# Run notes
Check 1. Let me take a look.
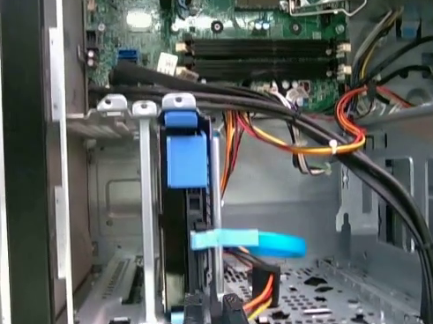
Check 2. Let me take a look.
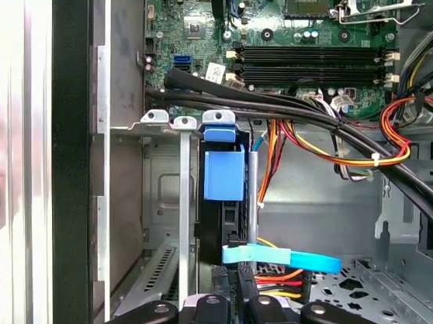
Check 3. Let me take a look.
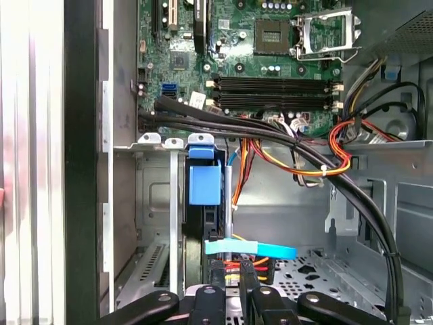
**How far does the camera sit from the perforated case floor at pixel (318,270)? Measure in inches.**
About 12 in from the camera.

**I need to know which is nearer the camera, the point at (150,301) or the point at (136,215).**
The point at (150,301) is the nearer one.

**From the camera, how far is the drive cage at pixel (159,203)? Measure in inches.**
It's 13 in away.

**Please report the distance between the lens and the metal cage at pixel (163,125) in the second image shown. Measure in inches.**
Depth: 7 in.

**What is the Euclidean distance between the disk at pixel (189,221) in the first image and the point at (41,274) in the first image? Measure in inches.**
Best guess: 3 in.

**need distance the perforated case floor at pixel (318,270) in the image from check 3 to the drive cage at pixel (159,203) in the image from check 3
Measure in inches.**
I get 8 in.

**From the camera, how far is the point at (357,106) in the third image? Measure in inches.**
Its depth is about 13 in.

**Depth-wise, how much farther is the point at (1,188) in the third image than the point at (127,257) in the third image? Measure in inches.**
The point at (1,188) in the third image is farther by 2 in.

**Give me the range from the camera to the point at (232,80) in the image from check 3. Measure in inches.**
Close to 12 in.

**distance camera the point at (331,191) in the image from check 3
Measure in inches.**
11 in.

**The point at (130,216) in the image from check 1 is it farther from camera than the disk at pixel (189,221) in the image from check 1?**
Yes

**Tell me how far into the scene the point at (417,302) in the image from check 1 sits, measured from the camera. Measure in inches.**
Close to 10 in.

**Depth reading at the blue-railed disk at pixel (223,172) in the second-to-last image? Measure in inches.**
It's 6 in away.

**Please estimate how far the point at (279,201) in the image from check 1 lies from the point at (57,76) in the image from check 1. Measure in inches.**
Roughly 10 in in a straight line.

